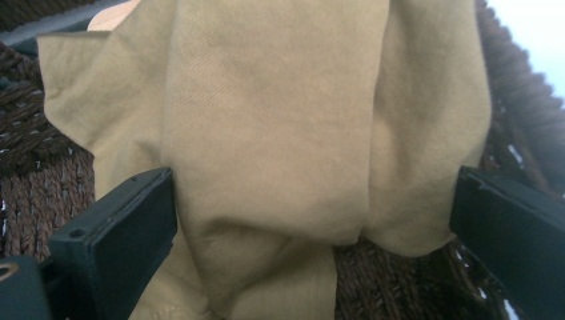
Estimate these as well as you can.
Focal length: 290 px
What's the depth of the spot at pixel <415, 294> in this frame, in mm?
roughly 156 millimetres
What distance separates the spot at pixel <364, 51> from the camera, in mm?
roughly 88 millimetres
Along the viewing direction, how far away is the spot at pixel <397, 116>, in mm?
roughly 92 millimetres
Which is the more distant of the spot at pixel <281, 108> and the spot at pixel <112, 220>?
the spot at pixel <281, 108>
What is the distance between the camera and the spot at pixel <484, 158>, in mm?
roughly 96 millimetres
